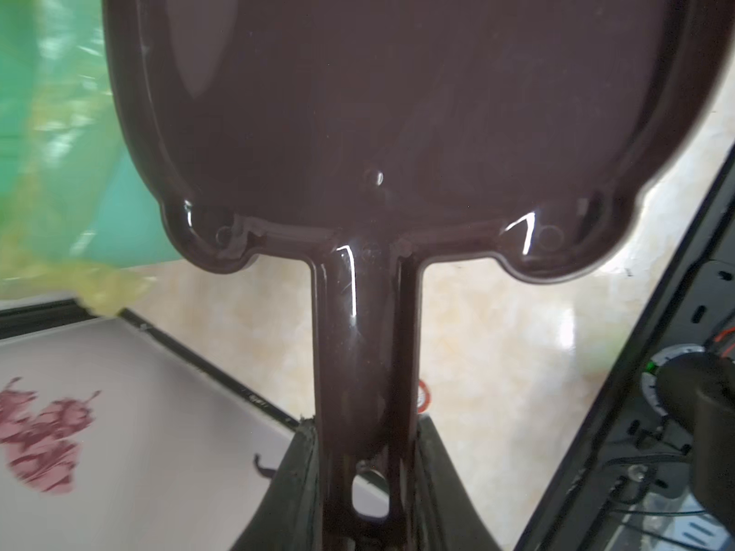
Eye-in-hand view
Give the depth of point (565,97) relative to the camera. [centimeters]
approximately 7.6 cm
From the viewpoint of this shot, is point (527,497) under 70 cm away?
yes
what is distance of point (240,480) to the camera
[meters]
approximately 0.401 m
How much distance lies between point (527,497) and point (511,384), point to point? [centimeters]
approximately 11.8 cm
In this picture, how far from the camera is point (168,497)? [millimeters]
approximately 353 mm
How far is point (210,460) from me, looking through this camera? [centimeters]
approximately 40.9 cm
